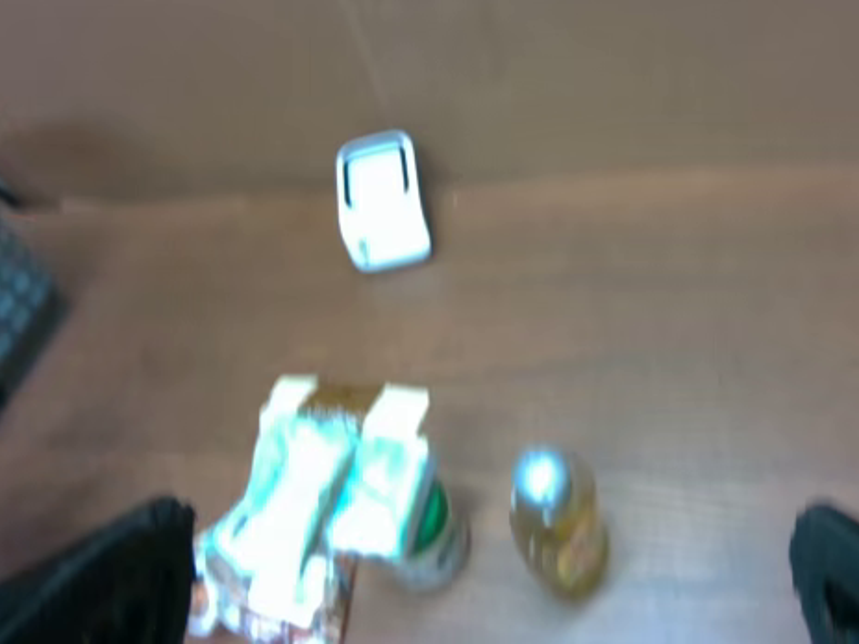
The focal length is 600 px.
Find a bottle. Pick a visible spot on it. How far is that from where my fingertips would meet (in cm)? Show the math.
Where the fingertips would meet: at (504, 528), depth ≈ 9.5 cm
Bottle: at (558, 530), depth ≈ 33.9 cm
Forward = object depth − fingertip depth = 33.9 − 9.5 = 24.4 cm
Right of the fingertips ≈ 3.0 cm
Down from the fingertips ≈ 9.1 cm
Distance = √(forward² + right² + down²) = √(24.4² + 3.0² + 9.1²) = 26.2 cm
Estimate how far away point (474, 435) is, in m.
0.523
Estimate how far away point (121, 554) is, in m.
0.077
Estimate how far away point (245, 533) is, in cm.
45.0
